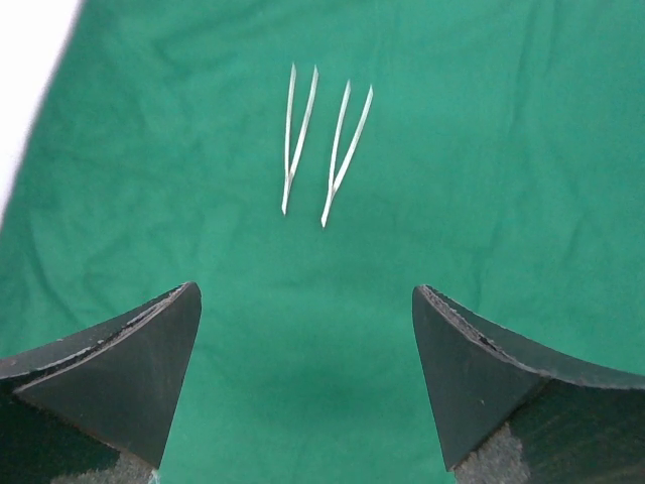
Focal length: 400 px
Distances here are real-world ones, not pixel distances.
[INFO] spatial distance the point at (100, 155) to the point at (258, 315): 0.201 m.
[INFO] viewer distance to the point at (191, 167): 0.349 m.
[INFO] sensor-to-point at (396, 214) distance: 0.343 m.
